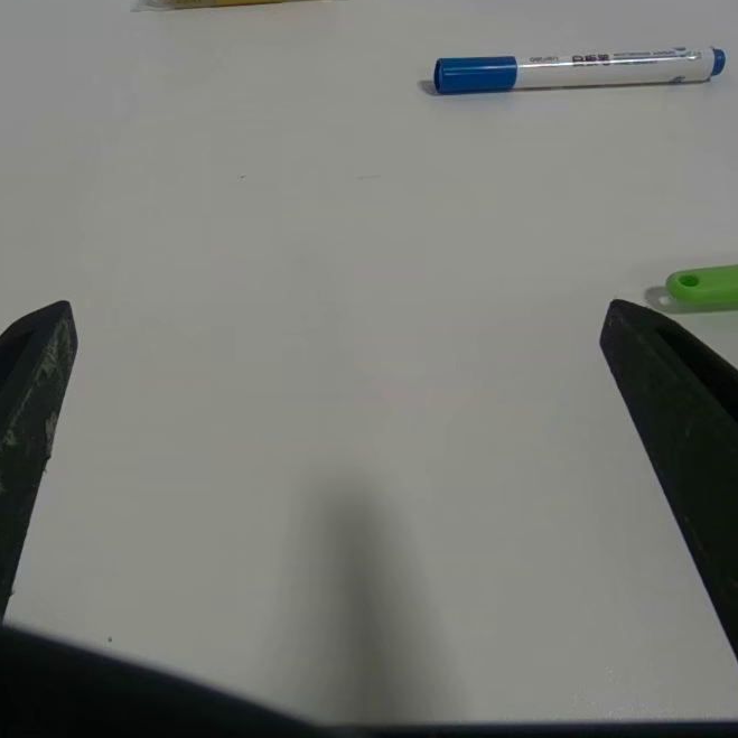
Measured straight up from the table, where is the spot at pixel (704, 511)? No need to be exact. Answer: 0.09m
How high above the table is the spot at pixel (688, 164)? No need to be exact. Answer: 0.00m
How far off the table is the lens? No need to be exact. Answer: 0.18m
